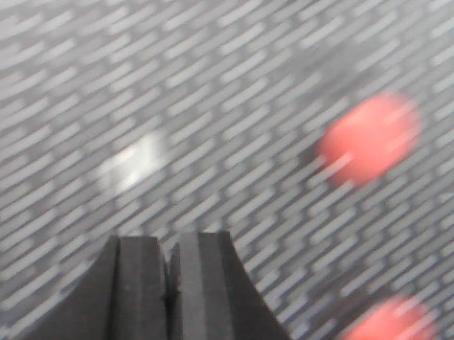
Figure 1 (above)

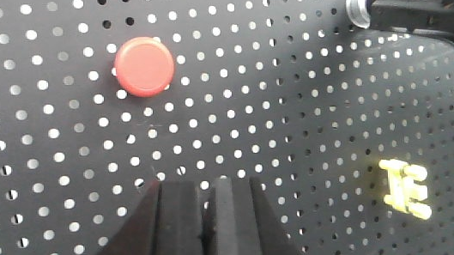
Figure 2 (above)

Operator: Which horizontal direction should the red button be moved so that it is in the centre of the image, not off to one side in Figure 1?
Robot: left
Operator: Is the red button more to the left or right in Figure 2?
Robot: left
